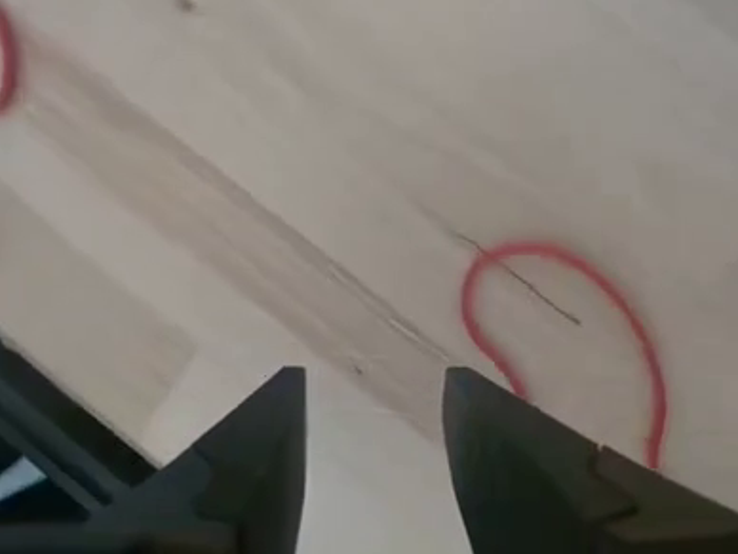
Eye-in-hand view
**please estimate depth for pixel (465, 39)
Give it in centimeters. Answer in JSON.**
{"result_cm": 14.3}

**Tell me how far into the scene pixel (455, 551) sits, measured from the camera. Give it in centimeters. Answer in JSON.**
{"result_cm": 17.8}

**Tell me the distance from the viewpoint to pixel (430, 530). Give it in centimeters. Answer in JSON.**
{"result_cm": 17.8}

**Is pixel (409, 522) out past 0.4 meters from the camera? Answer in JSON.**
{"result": false}

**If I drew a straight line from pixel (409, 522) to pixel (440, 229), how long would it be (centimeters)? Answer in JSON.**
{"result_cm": 8.6}

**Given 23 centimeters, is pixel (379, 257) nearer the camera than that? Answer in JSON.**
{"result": true}

